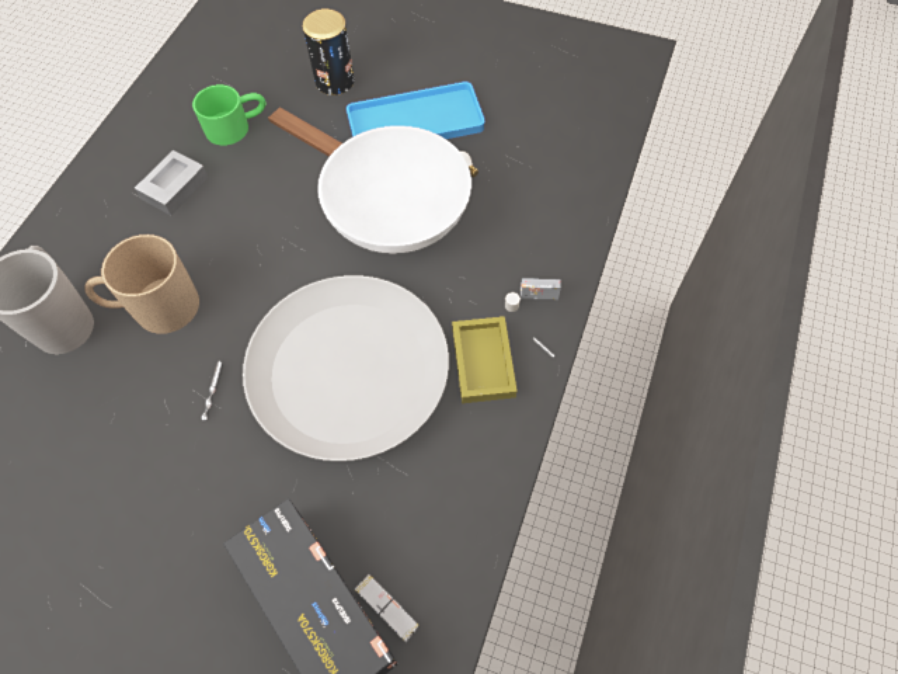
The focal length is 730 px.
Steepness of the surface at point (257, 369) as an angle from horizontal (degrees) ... 41
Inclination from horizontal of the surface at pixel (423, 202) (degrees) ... 0
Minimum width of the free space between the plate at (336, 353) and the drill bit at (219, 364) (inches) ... 1.8
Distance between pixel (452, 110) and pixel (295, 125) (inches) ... 10.1
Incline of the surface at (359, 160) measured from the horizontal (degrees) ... 57
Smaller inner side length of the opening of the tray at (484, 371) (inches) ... 2.2
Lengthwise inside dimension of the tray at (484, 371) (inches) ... 3.8
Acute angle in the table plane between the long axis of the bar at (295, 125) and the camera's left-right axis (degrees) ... 36
